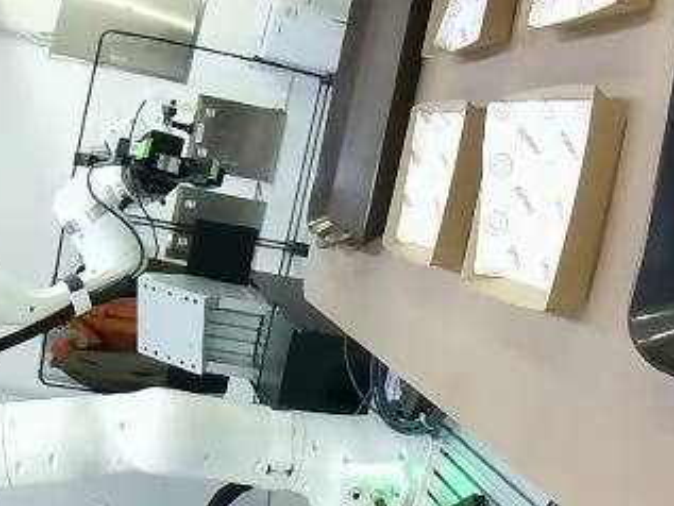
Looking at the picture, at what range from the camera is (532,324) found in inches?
20.75

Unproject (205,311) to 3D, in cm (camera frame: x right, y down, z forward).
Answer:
(-36.2, 15.9, 209.2)

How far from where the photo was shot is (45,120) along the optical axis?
4260 mm

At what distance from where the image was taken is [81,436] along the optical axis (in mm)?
923

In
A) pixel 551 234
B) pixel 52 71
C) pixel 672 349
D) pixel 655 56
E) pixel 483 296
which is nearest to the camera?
pixel 672 349

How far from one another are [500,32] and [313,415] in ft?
1.954

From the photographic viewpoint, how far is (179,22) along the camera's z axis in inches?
174.00

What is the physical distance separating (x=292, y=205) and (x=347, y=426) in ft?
12.488

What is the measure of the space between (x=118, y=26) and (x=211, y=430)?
3888mm

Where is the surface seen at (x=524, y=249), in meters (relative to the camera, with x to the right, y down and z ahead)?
(0.132, -0.003, 0.534)

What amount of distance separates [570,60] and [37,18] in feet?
14.129

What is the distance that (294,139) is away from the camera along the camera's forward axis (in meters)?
4.757

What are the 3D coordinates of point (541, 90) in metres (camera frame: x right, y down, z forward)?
(0.144, -0.117, 0.527)

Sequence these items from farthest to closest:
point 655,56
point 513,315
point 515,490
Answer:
point 515,490, point 513,315, point 655,56

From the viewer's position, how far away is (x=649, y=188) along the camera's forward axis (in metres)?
0.429

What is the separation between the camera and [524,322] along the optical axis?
540 millimetres

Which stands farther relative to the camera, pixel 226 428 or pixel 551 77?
pixel 226 428

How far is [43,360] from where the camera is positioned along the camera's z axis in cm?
433.8

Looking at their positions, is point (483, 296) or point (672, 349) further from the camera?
point (483, 296)

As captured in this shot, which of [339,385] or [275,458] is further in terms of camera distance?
[339,385]

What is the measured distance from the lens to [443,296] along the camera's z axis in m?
0.682

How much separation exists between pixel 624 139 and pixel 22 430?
2.600 ft

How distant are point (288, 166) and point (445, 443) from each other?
3.934m
